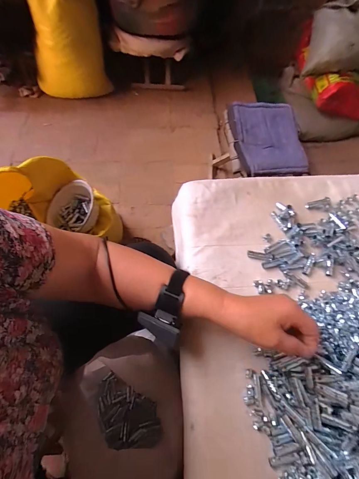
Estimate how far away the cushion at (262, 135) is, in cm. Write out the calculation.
Opposite edges: (228, 106), (308, 174)
Real size ≈ 36.5 cm
Apparent size = √((308 - 228)² + (174 - 106)²) = 105 px
Focal length ≈ 270 px
Depth = focal length × real size / apparent size = 270 × 36.5 / 105 = 93.9 cm
